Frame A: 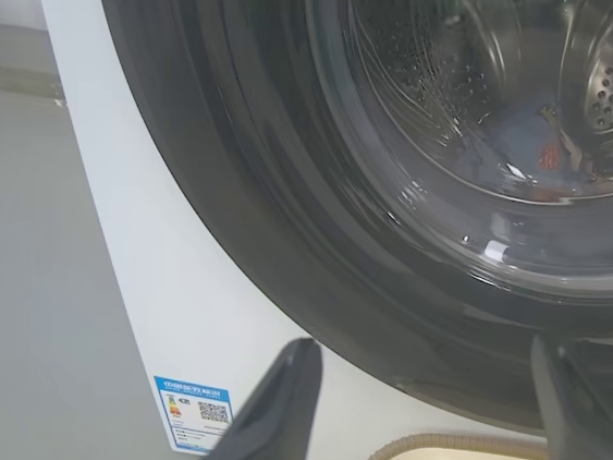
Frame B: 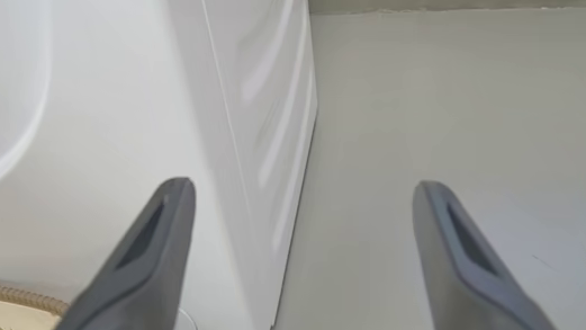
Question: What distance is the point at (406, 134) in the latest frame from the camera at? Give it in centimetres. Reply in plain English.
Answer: The range from the camera to the point at (406, 134) in the latest frame is 73.6cm.

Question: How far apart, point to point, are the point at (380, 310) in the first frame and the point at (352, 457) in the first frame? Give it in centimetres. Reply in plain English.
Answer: The point at (380, 310) in the first frame and the point at (352, 457) in the first frame sit about 21.4cm from each other.

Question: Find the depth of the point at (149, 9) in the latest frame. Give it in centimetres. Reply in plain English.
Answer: Seen from the camera, the point at (149, 9) in the latest frame lies at a depth of 27.6cm.

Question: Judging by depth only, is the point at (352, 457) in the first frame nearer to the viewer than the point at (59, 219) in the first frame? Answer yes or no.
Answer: yes

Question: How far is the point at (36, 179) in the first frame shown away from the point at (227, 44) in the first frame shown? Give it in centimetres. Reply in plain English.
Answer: Measured in 3D, the distance from the point at (36, 179) in the first frame shown to the point at (227, 44) in the first frame shown is 80.4cm.

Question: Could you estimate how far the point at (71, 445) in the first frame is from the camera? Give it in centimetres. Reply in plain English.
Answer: Seen from the camera, the point at (71, 445) in the first frame lies at a depth of 58.3cm.

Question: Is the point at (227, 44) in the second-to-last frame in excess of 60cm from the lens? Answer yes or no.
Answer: no

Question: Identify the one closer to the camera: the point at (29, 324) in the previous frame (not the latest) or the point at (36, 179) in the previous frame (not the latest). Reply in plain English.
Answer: Of the point at (29, 324) in the previous frame (not the latest) and the point at (36, 179) in the previous frame (not the latest), the shallower in depth is the point at (29, 324) in the previous frame (not the latest).

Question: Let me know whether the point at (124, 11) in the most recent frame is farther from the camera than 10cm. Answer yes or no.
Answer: yes

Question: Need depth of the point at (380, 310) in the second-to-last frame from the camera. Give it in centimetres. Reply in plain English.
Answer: From the lens, the point at (380, 310) in the second-to-last frame is about 32.6cm away.

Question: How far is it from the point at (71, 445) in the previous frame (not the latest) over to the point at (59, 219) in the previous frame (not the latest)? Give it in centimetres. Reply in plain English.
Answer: In the real scene, the point at (71, 445) in the previous frame (not the latest) and the point at (59, 219) in the previous frame (not the latest) are separated by 40.7cm, point to point.

